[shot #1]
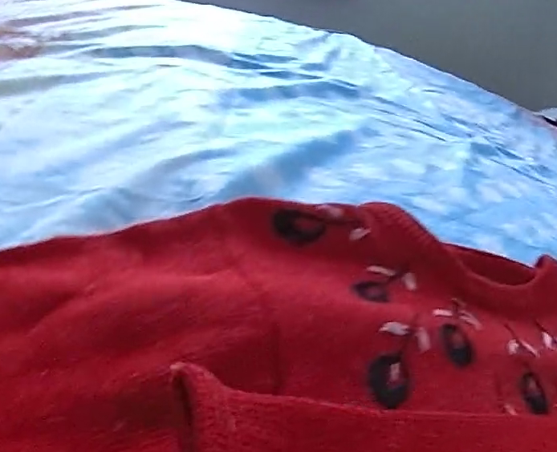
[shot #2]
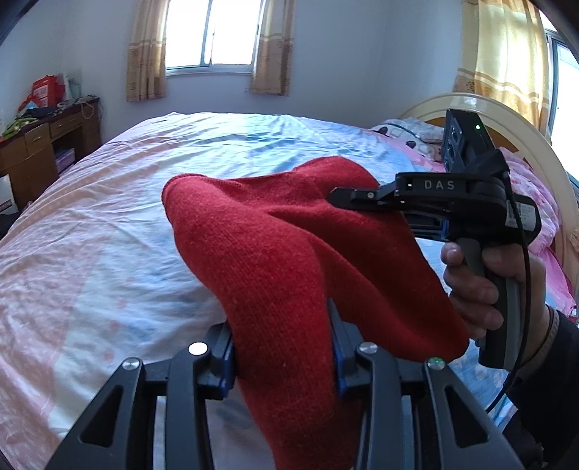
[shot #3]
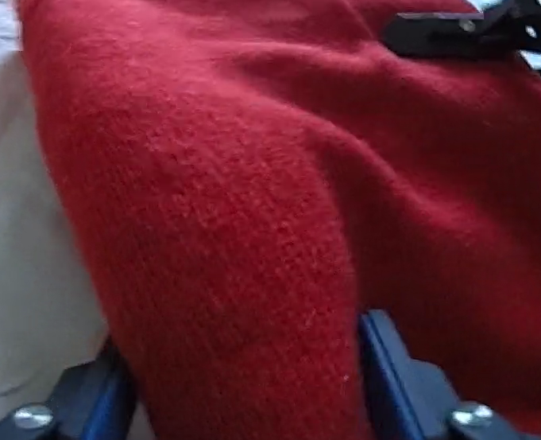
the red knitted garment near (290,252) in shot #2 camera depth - 10.1 centimetres
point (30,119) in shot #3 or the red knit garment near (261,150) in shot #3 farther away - Point (30,119) in shot #3
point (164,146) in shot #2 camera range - 58.3 centimetres
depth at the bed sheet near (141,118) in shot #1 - 37.2 centimetres
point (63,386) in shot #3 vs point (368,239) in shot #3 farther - Point (368,239) in shot #3
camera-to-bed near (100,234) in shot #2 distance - 26.4 centimetres
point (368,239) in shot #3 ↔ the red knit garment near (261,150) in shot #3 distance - 3.4 centimetres
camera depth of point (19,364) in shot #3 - 11.2 centimetres
